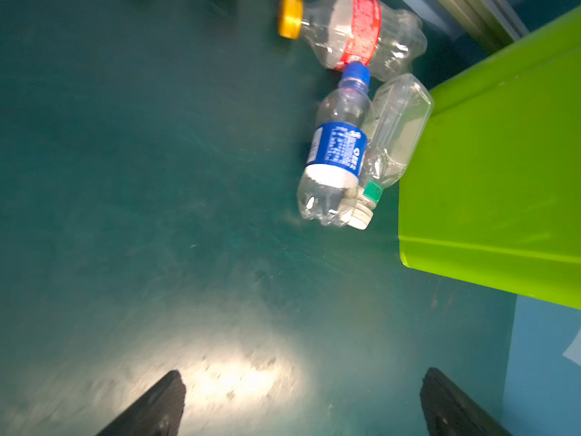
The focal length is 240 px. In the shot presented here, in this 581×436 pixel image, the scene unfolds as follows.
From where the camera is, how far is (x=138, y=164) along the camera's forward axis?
0.698 feet

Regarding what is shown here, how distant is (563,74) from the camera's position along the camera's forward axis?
195 millimetres

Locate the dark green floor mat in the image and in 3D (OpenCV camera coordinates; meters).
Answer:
(109, 189), at (-0.144, -0.021, 0.204)

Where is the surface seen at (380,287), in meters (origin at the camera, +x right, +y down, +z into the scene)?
(0.131, 0.095, 0.342)

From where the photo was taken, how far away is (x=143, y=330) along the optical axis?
21.5cm

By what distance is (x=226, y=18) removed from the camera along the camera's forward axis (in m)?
0.242

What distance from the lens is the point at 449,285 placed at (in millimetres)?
419

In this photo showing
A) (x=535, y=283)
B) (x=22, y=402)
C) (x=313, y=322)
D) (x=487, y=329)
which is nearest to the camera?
(x=22, y=402)

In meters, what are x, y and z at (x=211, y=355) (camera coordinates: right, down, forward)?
(-0.077, 0.128, 0.241)

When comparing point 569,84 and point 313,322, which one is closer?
point 569,84

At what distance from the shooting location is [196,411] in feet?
0.773

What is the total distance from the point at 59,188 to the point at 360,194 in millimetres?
257

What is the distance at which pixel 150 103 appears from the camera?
0.216m

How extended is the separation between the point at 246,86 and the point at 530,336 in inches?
30.07

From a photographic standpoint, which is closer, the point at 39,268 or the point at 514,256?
the point at 39,268

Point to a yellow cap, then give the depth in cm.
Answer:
(291, 19), 24.0 cm

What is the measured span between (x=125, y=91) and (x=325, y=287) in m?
0.265

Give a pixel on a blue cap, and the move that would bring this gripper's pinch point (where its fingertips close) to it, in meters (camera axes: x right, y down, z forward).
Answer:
(356, 73), offset (0.064, -0.192, 0.161)

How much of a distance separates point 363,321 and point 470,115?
0.874 ft

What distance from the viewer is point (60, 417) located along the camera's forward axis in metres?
0.192
